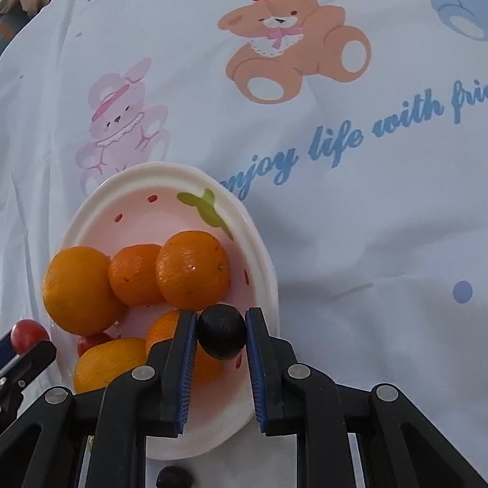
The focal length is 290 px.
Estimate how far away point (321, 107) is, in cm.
15.2
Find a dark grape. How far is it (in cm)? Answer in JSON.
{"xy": [222, 331], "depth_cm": 11.1}
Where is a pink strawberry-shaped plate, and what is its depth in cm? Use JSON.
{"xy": [261, 261], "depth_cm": 13.9}
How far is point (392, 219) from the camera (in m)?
0.125
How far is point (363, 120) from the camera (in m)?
0.139
